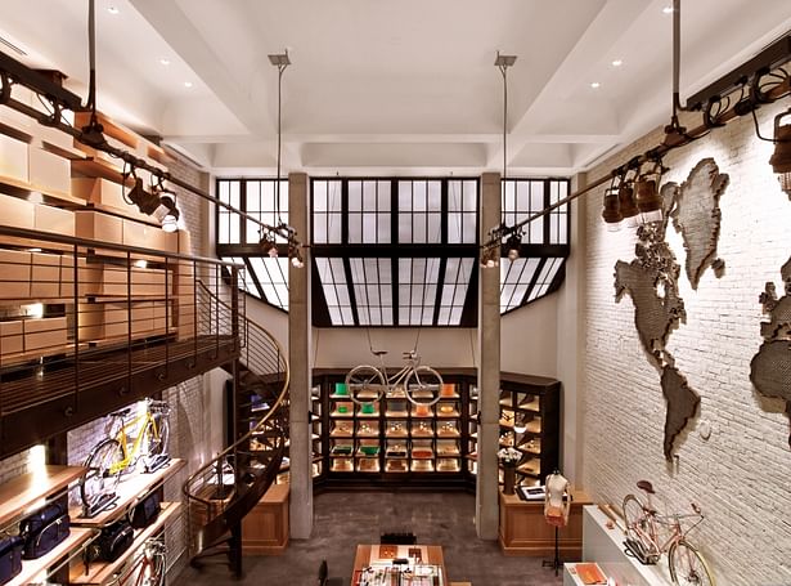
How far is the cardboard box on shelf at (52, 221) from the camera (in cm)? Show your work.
Endpoints: (34, 216), (74, 223)
Actual span: about 37.8 cm
Span in pixels = sqrt((74 - 34)^2 + (223 - 216)^2) = 41 px
Focal length: about 470 px
Depth = focal length * actual span / span in pixels = 470 * 37.8 / 41 = 433.3 cm
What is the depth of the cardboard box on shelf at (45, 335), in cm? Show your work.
Endpoints: (24, 333), (67, 333)
Actual span: about 35.6 cm
Span in pixels = 67 - 24 = 43 px
Depth = focal length * actual span / span in pixels = 470 * 35.6 / 43 = 389.1 cm
